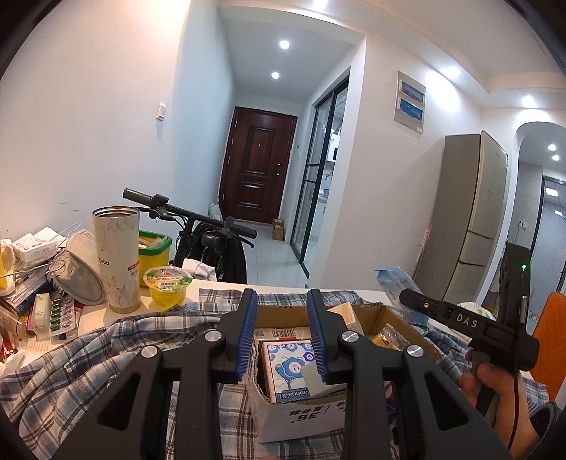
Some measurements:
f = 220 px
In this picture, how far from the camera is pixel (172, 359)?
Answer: 0.07 m
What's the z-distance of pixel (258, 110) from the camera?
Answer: 3.52 m
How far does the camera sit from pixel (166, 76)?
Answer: 0.83 m
